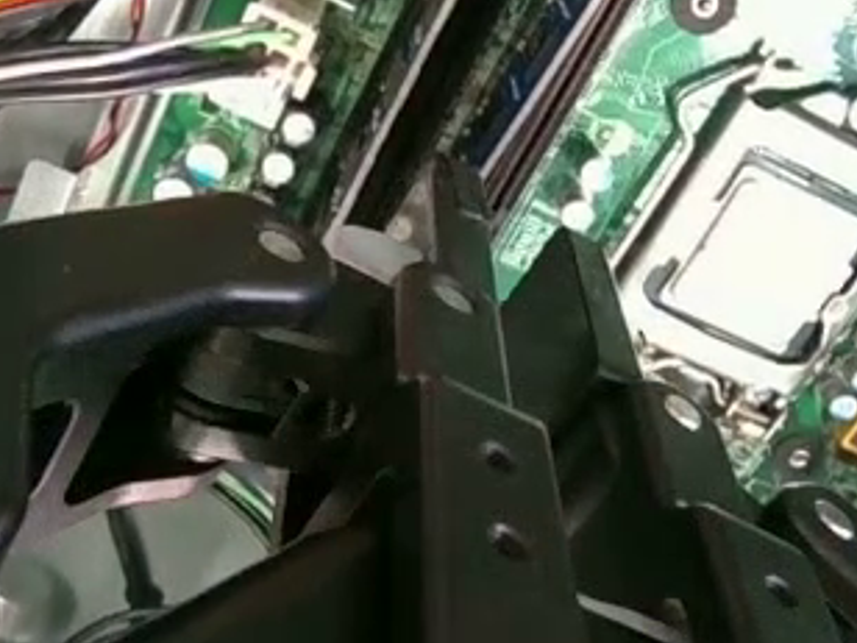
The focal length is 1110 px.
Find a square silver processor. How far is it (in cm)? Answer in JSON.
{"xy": [774, 232], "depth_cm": 21.7}
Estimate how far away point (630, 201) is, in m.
0.219
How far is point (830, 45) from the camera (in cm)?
20.4
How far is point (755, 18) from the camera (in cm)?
20.2
